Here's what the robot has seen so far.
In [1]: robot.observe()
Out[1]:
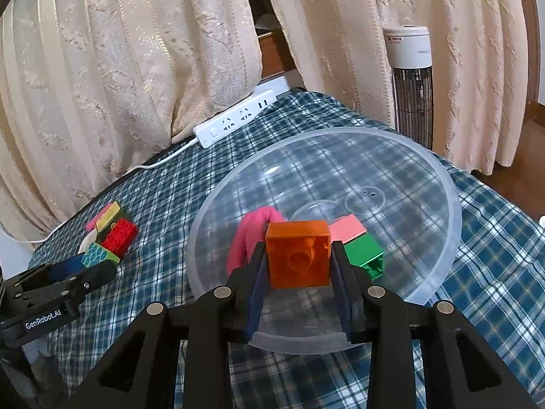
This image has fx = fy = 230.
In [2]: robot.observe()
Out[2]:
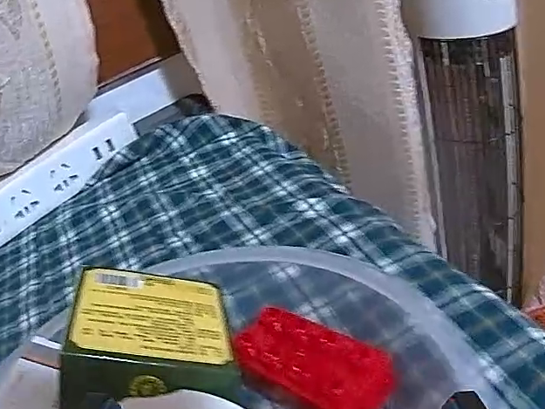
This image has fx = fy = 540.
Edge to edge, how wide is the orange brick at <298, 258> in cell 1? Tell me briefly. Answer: Just about 0.031 m.
